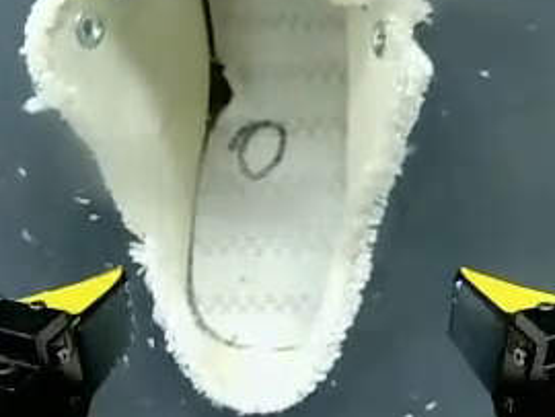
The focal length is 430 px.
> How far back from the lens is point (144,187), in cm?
Approximately 13.3 centimeters.
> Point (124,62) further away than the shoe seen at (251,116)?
Nope.
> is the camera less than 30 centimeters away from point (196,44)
Yep.
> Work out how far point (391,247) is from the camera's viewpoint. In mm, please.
Approximately 188 millimeters.
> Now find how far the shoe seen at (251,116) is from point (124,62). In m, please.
Approximately 0.069 meters.
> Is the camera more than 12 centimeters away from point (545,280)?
Yep.
